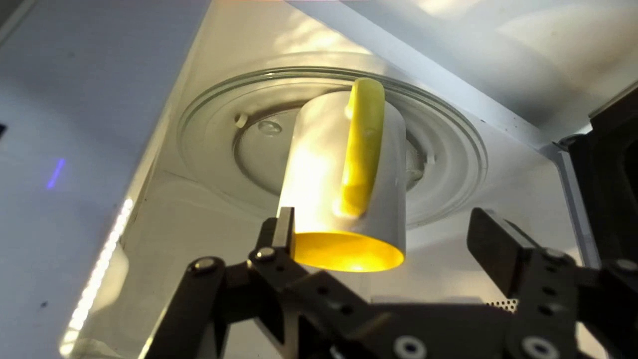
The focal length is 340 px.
Can u tell how long the cup at column 324, row 149 is
Use a full sentence. Answer: Judging from the image, the cup at column 324, row 149 is about 12.5 cm long.
Does the cup at column 324, row 149 measure less than 3 cm from side to side? Answer: No
What depth does the camera see the cup at column 324, row 149 at? Use a full sentence. Answer: Along the camera's viewing axis, the cup at column 324, row 149 is 20.1 cm out.
